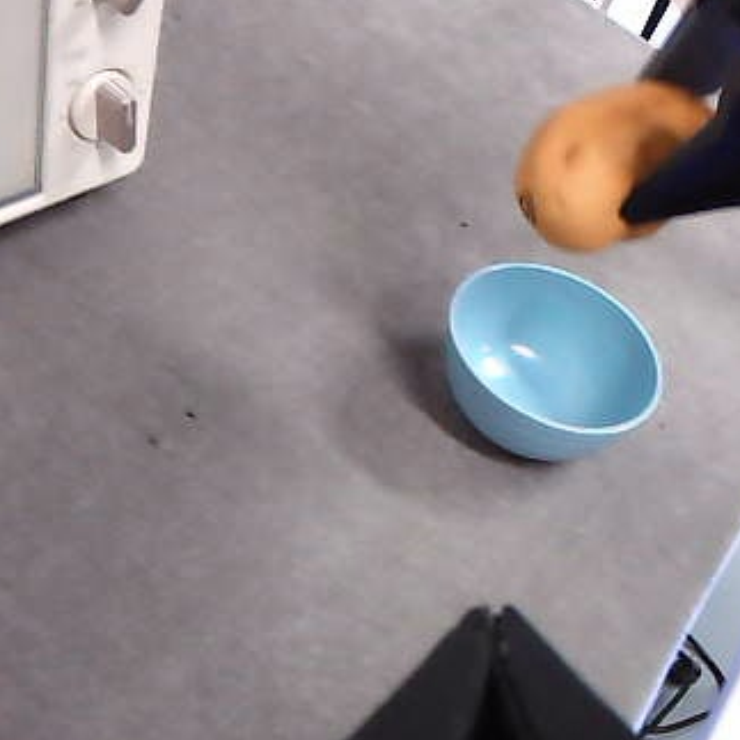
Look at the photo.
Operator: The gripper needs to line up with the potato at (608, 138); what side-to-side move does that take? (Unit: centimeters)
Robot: 4.3 centimeters to the right
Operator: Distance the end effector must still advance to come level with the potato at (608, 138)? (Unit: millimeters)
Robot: approximately 299 millimeters
